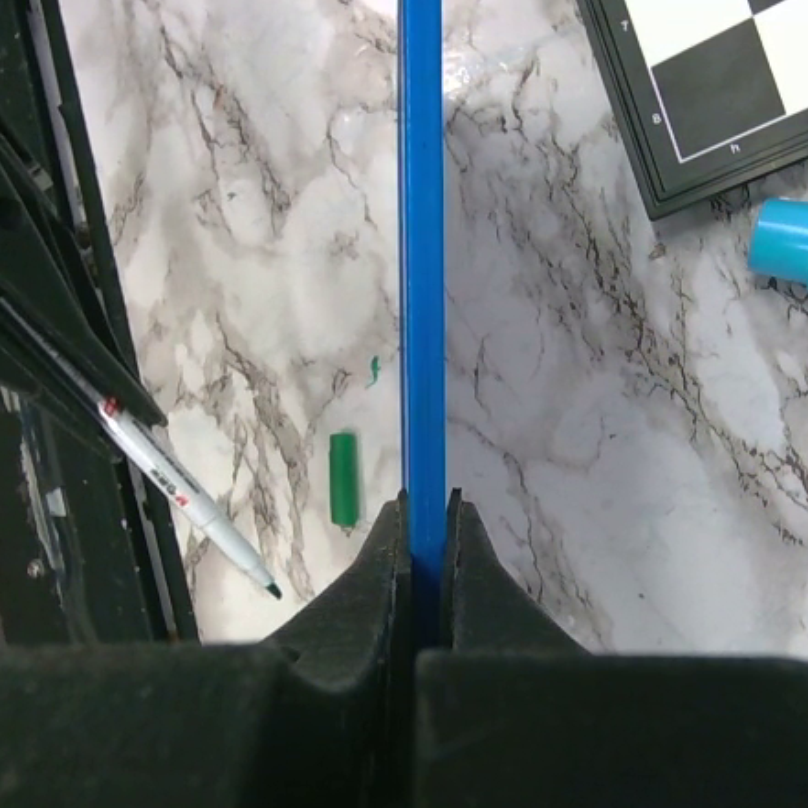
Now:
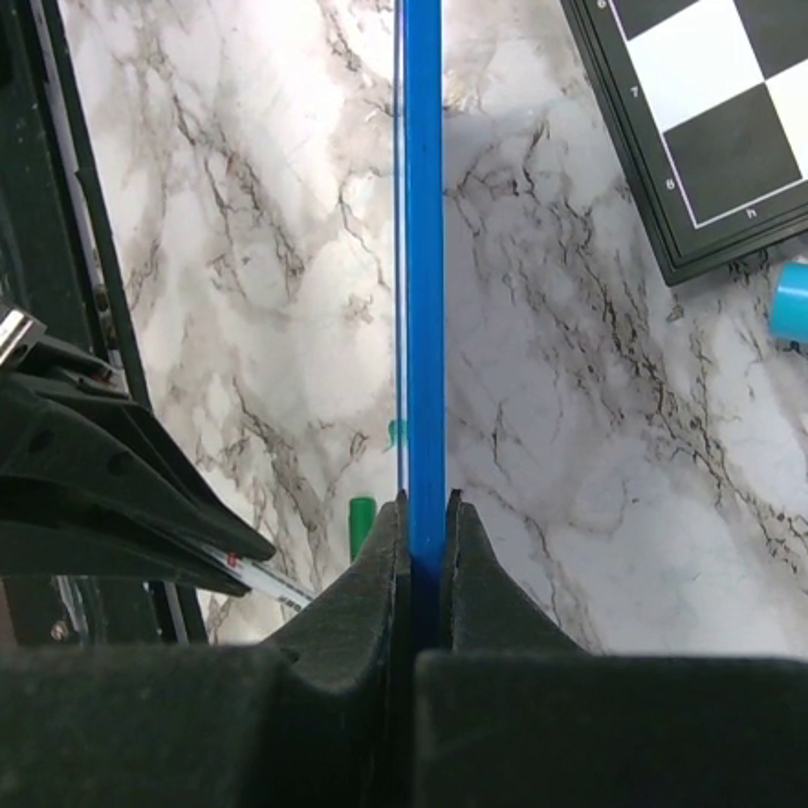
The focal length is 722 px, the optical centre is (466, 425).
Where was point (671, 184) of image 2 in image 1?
[657, 118]
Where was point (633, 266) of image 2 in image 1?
[617, 204]
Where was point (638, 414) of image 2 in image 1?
[618, 351]
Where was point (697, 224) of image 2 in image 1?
[681, 159]
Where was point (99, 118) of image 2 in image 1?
[84, 49]
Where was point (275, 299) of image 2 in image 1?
[260, 235]
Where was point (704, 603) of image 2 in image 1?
[676, 537]
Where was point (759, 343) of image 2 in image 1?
[738, 281]
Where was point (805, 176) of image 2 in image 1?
[788, 112]
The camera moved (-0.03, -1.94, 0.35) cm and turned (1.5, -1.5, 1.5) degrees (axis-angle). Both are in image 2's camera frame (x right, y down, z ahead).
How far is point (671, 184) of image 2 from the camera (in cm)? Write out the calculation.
Match in image 1: (657, 118)
Lens distortion: small
Corrected for the turn = (657, 118) rotated by (-1.5, 1.5, -1.5) degrees = (667, 133)
Shift in y = 133 - 184 = -51 px
Pixels from centre = 133 - 425 = -292 px
Depth = (focal length * move down - pixels from centre * move ahead) / shift = (722 * (-1.94) - (-292) * 0.35) / (-51) = (-1400.68 - (-102.2)) / (-51) = -1298.48 / (-51) = 25.5 cm
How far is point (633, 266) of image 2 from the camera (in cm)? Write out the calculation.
Match in image 1: (617, 204)
Lens distortion: small
Corrected for the turn = (617, 204) rotated by (-1.5, 1.5, -1.5) degrees = (630, 219)
Shift in y = 219 - 266 = -47 px
Pixels from centre = 219 - 425 = -206 px
Depth = (focal length * move down - pixels from centre * move ahead) / shift = (722 * (-1.94) - (-206) * 0.35) / (-47) = (-1400.68 - (-72.1)) / (-47) = -1328.58 / (-47) = 28.3 cm
